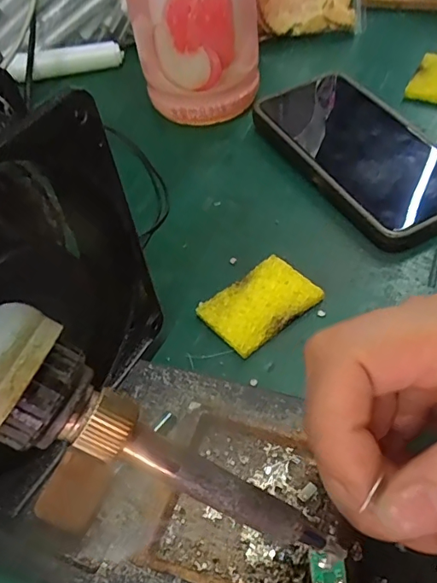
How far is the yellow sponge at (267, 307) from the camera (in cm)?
25.9
